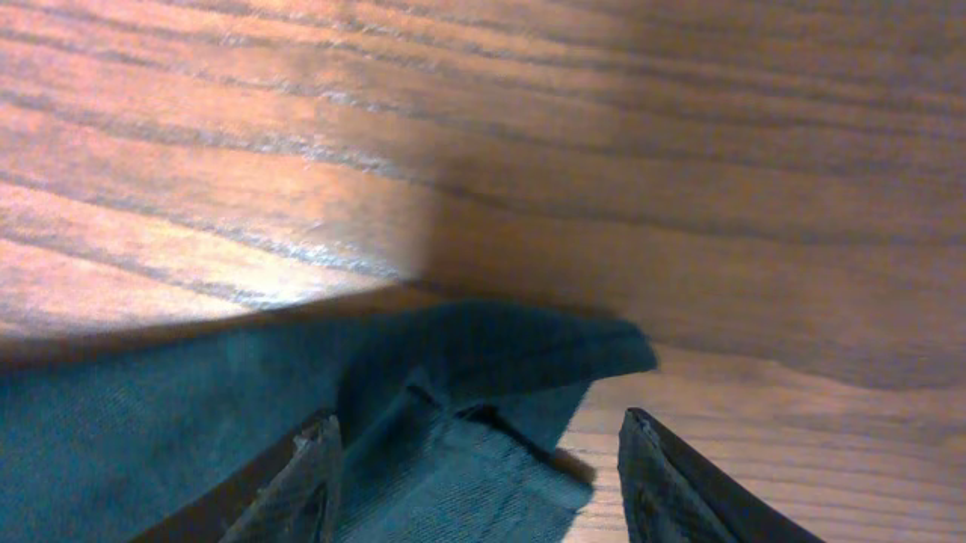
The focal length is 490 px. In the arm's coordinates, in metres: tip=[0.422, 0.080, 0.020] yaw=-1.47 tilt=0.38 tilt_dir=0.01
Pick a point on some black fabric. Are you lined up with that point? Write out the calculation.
Black fabric: pixel (450, 383)
Spot straight below the gripper: (474, 402)
Offset right in the image ≈ -0.006 m
Offset up in the image ≈ 0.005 m
Image right, in the arm's axes = (cos(yaw), sin(yaw)) = (cos(-1.47), sin(-1.47)) = (0.101, -0.995)
Image up, in the arm's axes = (-sin(yaw), cos(yaw)) = (0.995, 0.101)
Move = offset right * image right + offset up * image up = -0.006 * (0.101, -0.995) + 0.005 * (0.995, 0.101) = (0.004, 0.006) m
Target = tip + move = (0.422, 0.080) + (0.004, 0.006) = (0.426, 0.086) m
Distance to move = sqrt(0.004^2 + 0.006^2) = 0.007 m
Lined up (within 0.02 m)? 0.007 < 0.02, so yes
